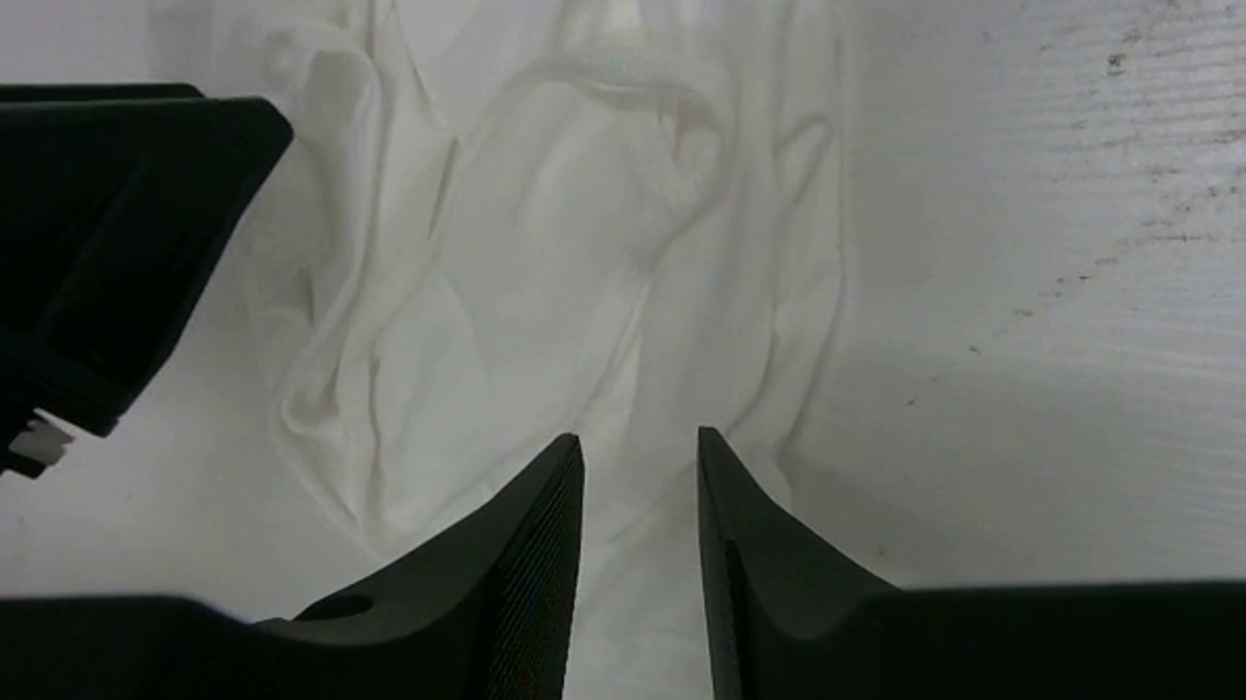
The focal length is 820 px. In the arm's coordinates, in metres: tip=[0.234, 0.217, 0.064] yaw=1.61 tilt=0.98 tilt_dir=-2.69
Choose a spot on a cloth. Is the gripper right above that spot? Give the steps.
Cloth: at (548, 211)
Where the gripper would land: (749, 423)
Error right in the picture ≈ -0.055 m
Error up in the picture ≈ 0.054 m
Picture right, in the arm's axes = (cos(yaw), sin(yaw)) = (cos(1.61), sin(1.61)) = (-0.039, 0.999)
Picture up, in the arm's axes = (-sin(yaw), cos(yaw)) = (-0.999, -0.039)
Move = error right × picture right + error up × picture up = -0.055 × (-0.039, 0.999) + 0.054 × (-0.999, -0.039) = (-0.052, -0.057) m
New position = tip + move = (0.234, 0.217) + (-0.052, -0.057) = (0.182, 0.160) m
Distance to move = √((-0.052)² + (-0.057)²) = 0.077 m
Lined up (within 0.02 m)? 0.077 ≥ 0.02, so no
